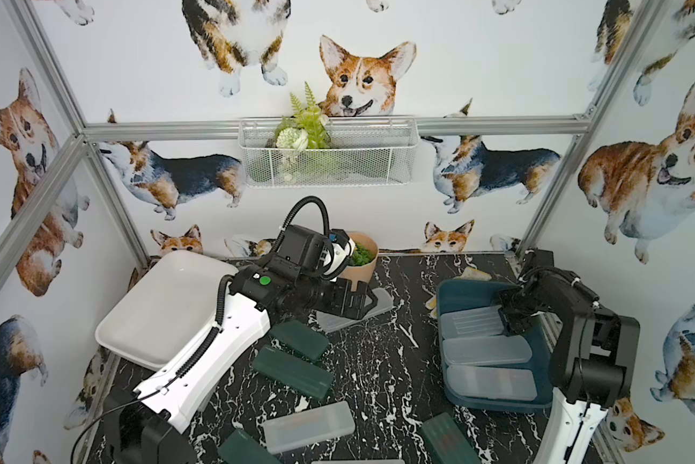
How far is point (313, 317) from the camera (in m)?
1.092
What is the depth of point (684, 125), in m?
0.740
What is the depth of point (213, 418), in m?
0.921
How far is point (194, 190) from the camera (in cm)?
110.3
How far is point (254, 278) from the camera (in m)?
0.556
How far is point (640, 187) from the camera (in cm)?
84.0
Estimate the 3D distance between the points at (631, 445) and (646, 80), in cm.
76.7
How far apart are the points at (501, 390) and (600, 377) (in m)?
0.357
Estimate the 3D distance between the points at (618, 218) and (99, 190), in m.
1.251
